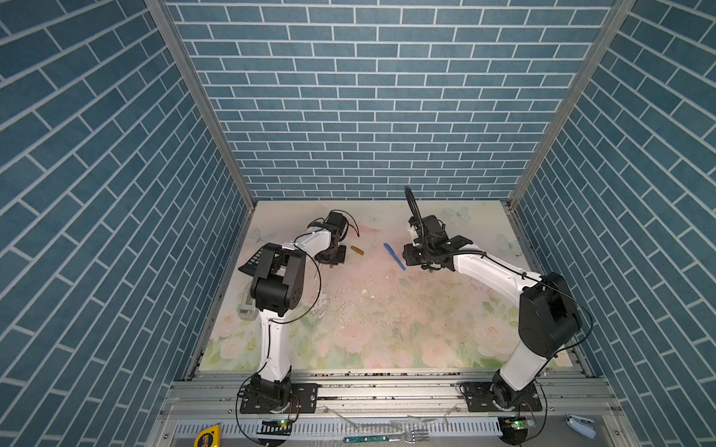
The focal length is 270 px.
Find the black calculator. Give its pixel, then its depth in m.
(249, 268), 0.986 m
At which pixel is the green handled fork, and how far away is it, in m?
(410, 437), 0.690 m
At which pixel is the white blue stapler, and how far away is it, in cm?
(585, 427), 70.0 cm
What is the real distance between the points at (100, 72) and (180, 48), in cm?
27.6
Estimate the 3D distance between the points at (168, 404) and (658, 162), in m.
1.38
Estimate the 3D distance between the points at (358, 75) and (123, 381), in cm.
99.7
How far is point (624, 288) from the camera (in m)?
0.72
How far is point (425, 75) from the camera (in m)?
0.86
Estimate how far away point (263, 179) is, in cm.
116.9
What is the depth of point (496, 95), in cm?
90.6
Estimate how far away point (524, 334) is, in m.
0.51
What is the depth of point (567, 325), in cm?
48.9
